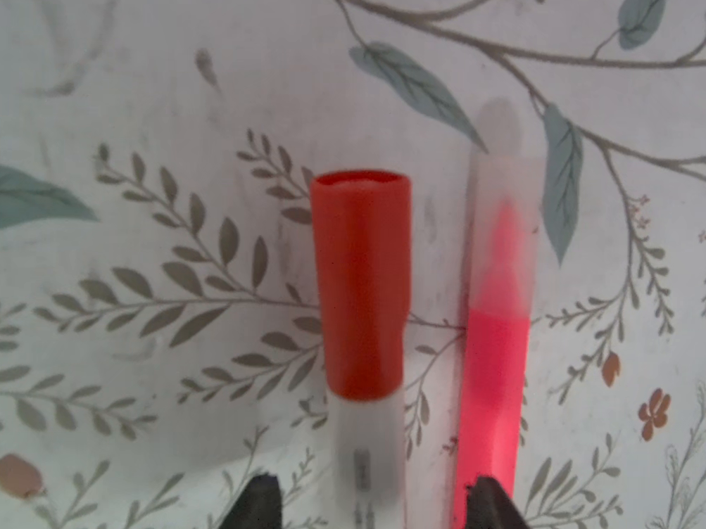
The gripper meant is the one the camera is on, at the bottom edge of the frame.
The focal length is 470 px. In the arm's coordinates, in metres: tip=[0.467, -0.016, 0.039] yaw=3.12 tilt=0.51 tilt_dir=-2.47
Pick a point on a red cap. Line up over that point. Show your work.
Red cap: at (362, 200)
Where the gripper would land: (362, 491)
Error right in the image ≈ -0.003 m
Error up in the image ≈ 0.057 m
Image right, in the arm's axes = (cos(yaw), sin(yaw)) = (cos(3.12), sin(3.12)) = (-1.000, 0.022)
Image up, in the arm's axes = (-sin(yaw), cos(yaw)) = (-0.022, -1.000)
Move = error right × image right + error up × image up = -0.003 × (-1.000, 0.022) + 0.057 × (-0.022, -1.000) = (0.002, -0.057) m
Goal = tip + move = (0.467, -0.016) + (0.002, -0.057) = (0.469, -0.073) m
Distance to move = √(0.002² + (-0.057)²) = 0.057 m
Lined up before the move (within 0.02 m)? 0.057 ≥ 0.02, so no
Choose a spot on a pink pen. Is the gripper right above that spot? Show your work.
Pink pen: at (508, 177)
Where the gripper would land: (362, 491)
Error right in the image ≈ 0.046 m
Error up in the image ≈ 0.059 m
Image right, in the arm's axes = (cos(yaw), sin(yaw)) = (cos(3.12), sin(3.12)) = (-1.000, 0.022)
Image up, in the arm's axes = (-sin(yaw), cos(yaw)) = (-0.022, -1.000)
Move = error right × image right + error up × image up = 0.046 × (-1.000, 0.022) + 0.059 × (-0.022, -1.000) = (-0.047, -0.058) m
Goal = tip + move = (0.467, -0.016) + (-0.047, -0.058) = (0.420, -0.074) m
Distance to move = √((-0.047)² + (-0.058)²) = 0.075 m
Lined up (within 0.02 m)? 0.075 ≥ 0.02, so no
